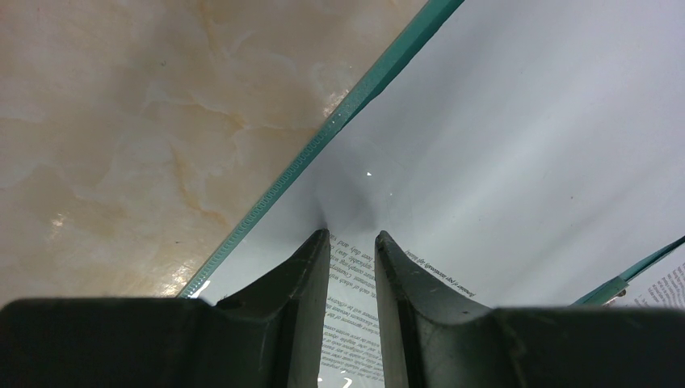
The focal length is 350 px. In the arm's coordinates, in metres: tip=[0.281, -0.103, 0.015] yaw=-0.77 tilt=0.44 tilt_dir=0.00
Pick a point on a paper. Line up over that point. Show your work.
Paper: pixel (507, 159)
Where the gripper would land: (344, 231)
Offset right in the picture: about 0.078 m
Offset up in the picture: about 0.024 m
Picture right, in the arm's axes = (cos(yaw), sin(yaw)) = (cos(-0.77), sin(-0.77)) = (0.718, -0.696)
Picture up, in the arm's axes = (-sin(yaw), cos(yaw)) = (0.696, 0.718)
Move = offset right * picture right + offset up * picture up = 0.078 * (0.718, -0.696) + 0.024 * (0.696, 0.718) = (0.073, -0.037) m
Goal = tip + move = (0.281, -0.103) + (0.073, -0.037) = (0.354, -0.140) m
Distance to move = sqrt(0.073^2 + (-0.037)^2) = 0.082 m
Already lined up (within 0.02 m)? 0.082 >= 0.02, so no
